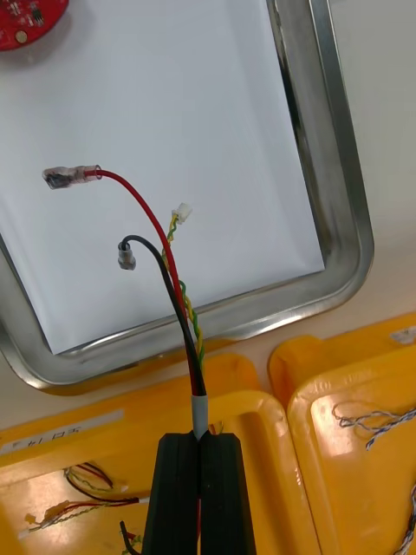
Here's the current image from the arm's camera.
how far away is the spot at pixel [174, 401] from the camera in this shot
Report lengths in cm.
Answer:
22.8
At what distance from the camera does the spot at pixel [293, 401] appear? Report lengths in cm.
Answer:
20.8
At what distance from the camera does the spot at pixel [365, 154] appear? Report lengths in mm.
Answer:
241
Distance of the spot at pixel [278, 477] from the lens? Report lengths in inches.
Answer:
8.8
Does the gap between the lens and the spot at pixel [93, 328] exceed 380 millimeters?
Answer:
No
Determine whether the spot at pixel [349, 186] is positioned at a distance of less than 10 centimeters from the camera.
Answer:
No
